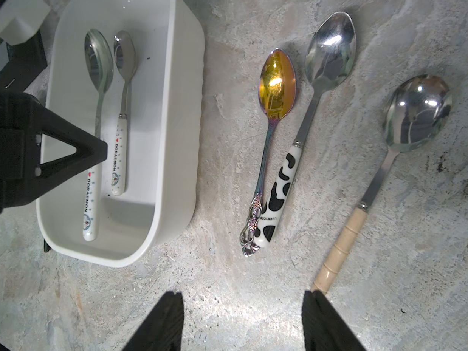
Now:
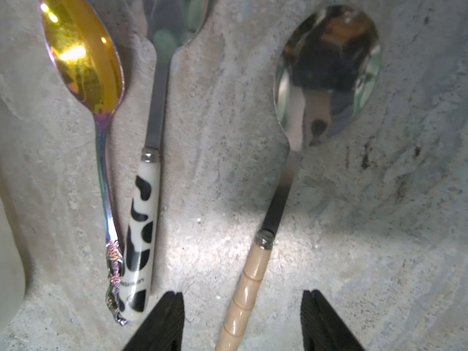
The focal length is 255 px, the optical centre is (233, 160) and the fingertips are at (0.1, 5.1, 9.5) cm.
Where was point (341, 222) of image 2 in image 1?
[420, 206]
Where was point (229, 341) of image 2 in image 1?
[322, 282]
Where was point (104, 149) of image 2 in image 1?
[270, 138]
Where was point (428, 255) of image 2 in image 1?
out of view
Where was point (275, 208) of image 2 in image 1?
[373, 188]
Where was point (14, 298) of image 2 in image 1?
[178, 226]
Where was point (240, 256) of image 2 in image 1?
[342, 220]
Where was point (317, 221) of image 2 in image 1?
[401, 203]
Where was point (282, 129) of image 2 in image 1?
[384, 140]
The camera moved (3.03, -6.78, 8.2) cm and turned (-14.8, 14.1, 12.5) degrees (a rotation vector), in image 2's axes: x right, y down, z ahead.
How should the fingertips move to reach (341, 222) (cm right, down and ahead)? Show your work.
Match in image 1: (420, 206)
Lens distortion: small
With the camera's turn undone = (420, 206) rotated by (14.8, -14.1, -12.5) degrees = (336, 108)
Parallax in y = 108 − 222 = -114 px
Pixels from centre = 108 − 160 = -52 px
Depth = (focal length × move down − pixels from centre × move ahead) / parallax = (255 × (-6.78) − (-52) × 8.2) / (-114) = (-1728.9 − (-426.4)) / (-114) = -1302.5 / (-114) = 11.4 cm
Right of the camera ≈ 4.8 cm
Down from the camera ≈ 2.6 cm
From the fingertips = (right, down, depth) − fingertips = (4.8, 2.6, 11.4) − (0.1, 5.1, 9.5) = (4.7, -2.5, 1.9) cm
Would closing now pinch that exact spot? no
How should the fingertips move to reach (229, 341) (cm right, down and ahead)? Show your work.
Match in image 1: (322, 282)
Lens distortion: small
With the camera's turn undone = (322, 282) rotated by (14.8, -14.1, -12.5) degrees = (266, 192)
Parallax in y = 192 − 341 = -149 px
Pixels from centre = 192 − 160 = 32 px
Depth = (focal length × move down − pixels from centre × move ahead) / parallax = (255 × (-6.78) − 32 × 8.2) / (-149) = (-1728.9 − 262.4) / (-149) = -1991.3 / (-149) = 13.4 cm
Right of the camera ≈ -0.2 cm
Down from the camera ≈ 8.9 cm
From the fingertips = (right, down, depth) − fingertips = (-0.2, 8.9, 13.4) − (0.1, 5.1, 9.5) = (-0.3, 3.8, 3.9) cm
Would closing now pinch that exact spot? no
